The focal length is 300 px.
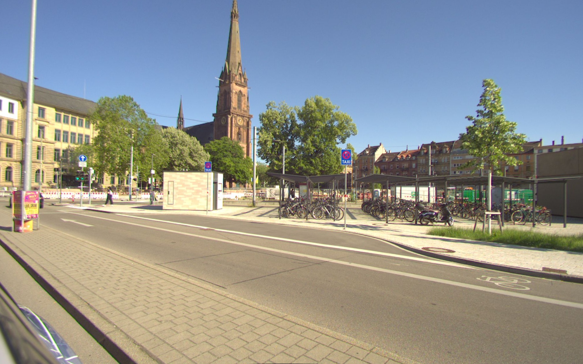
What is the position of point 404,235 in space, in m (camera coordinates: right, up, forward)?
(4.45, -2.00, 11.44)

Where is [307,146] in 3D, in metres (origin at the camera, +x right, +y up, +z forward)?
(3.92, 6.29, 57.46)

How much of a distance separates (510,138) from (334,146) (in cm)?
5296

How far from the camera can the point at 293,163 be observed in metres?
59.3

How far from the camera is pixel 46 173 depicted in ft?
217

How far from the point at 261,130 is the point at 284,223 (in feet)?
175

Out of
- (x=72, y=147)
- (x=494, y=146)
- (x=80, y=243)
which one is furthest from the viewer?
(x=72, y=147)

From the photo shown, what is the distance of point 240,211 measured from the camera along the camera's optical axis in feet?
77.1

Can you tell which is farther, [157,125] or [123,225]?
[157,125]

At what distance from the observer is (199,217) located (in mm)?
17754

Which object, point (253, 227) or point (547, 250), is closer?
point (547, 250)

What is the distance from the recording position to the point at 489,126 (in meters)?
10.9

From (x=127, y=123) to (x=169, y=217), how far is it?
178ft

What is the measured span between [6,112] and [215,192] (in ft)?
209

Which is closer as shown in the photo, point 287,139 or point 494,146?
point 494,146

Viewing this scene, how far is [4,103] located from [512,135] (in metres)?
81.6

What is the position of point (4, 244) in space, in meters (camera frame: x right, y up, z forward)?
(-6.98, -1.52, 7.48)

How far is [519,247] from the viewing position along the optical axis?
28.8 feet

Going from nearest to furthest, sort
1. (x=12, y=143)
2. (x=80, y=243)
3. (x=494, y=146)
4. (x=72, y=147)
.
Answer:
(x=80, y=243) → (x=494, y=146) → (x=12, y=143) → (x=72, y=147)

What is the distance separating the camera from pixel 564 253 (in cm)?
791

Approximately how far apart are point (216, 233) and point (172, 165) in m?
73.9

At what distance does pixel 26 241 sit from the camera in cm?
773

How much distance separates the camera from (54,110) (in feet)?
223
